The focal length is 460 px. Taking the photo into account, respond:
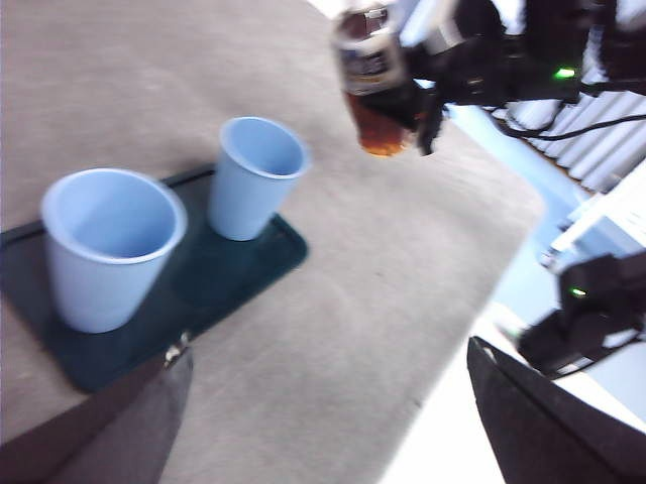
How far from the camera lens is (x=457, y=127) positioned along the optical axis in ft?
3.139

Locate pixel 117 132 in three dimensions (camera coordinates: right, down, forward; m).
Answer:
(-0.239, -0.124, 0.517)

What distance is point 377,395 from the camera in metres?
0.442

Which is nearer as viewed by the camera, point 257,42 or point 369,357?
point 369,357

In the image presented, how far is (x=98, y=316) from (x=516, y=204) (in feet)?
2.407

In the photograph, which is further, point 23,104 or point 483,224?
point 483,224

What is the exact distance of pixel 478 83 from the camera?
0.392m

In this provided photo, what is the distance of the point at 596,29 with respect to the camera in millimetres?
332

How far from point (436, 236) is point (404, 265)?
10.4cm

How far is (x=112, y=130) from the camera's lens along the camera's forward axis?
51.6cm

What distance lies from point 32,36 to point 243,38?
33.4 centimetres

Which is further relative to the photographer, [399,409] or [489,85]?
[399,409]

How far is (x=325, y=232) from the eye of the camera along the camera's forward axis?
0.563 metres

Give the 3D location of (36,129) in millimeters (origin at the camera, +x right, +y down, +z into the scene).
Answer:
(-299, -116, 469)

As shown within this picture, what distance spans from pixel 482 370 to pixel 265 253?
0.398 metres

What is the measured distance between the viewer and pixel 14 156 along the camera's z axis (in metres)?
0.436

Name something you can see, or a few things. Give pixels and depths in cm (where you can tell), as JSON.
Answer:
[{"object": "tray", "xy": [233, 271], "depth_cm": 45.8}, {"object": "cups", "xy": [106, 248]}]

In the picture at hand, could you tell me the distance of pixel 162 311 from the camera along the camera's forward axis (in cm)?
39.6
